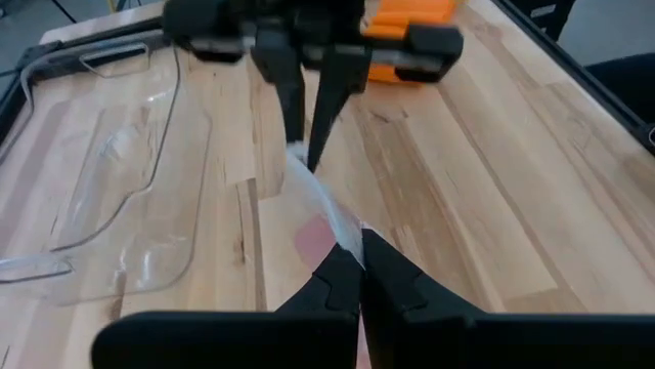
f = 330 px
Work out how far the point at (x=620, y=119) is from the camera's viewpoint. Roughly is fine.
32 cm
Which sits further from the lens, the point at (x=299, y=58) or the point at (x=37, y=164)?
the point at (x=37, y=164)
What's the range from the camera to the point at (x=628, y=243)? Roughly is fine.
25 cm
Given 20 cm, is the point at (x=604, y=74) nearer the camera than that? Return a boolean.
false
